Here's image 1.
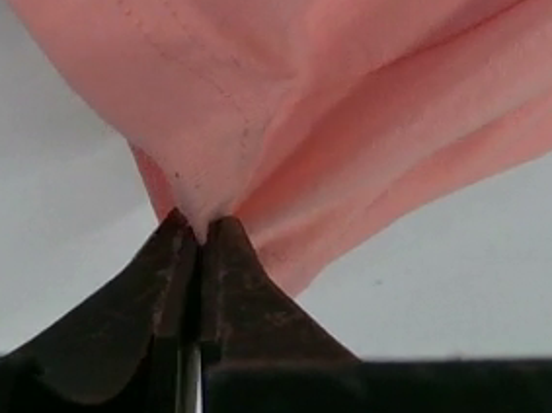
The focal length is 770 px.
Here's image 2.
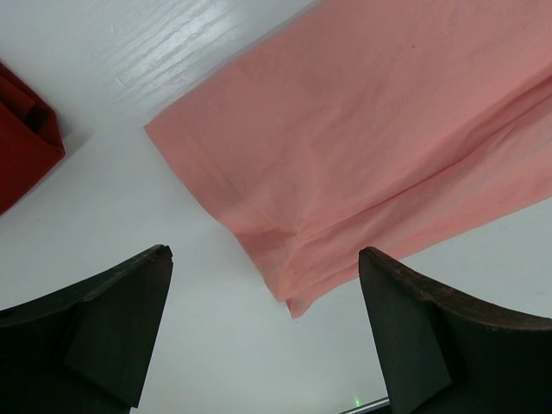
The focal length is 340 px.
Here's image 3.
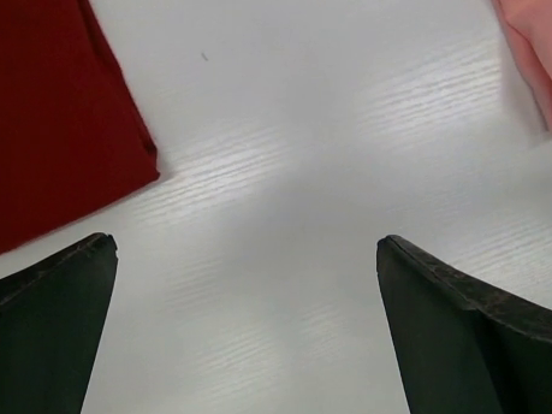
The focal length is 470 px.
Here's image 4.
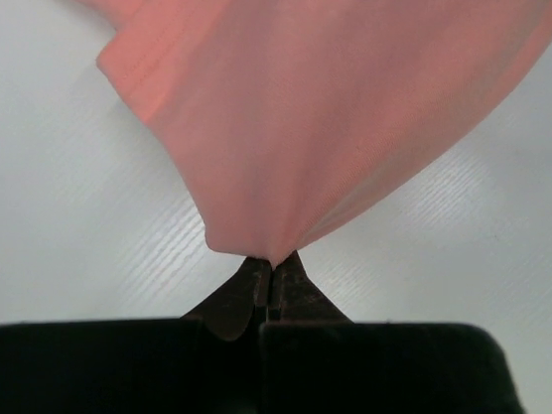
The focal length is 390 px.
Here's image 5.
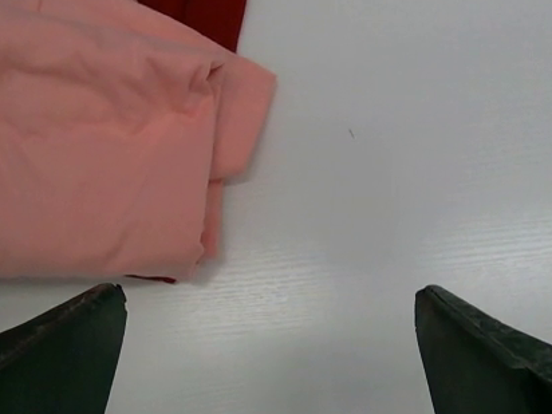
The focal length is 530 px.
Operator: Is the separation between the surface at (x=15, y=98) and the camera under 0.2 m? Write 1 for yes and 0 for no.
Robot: 0
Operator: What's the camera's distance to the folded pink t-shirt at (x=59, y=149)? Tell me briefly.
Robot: Depth: 0.345 m.
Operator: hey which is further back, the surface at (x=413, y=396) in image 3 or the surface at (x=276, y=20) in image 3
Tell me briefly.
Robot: The surface at (x=276, y=20) in image 3.
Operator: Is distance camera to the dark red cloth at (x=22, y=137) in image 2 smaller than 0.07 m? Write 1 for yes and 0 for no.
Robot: 0
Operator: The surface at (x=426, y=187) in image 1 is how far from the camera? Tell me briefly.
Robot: Maybe 0.199 m.
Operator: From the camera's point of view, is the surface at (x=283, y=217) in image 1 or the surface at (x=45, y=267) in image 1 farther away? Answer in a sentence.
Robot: It would be the surface at (x=45, y=267) in image 1.
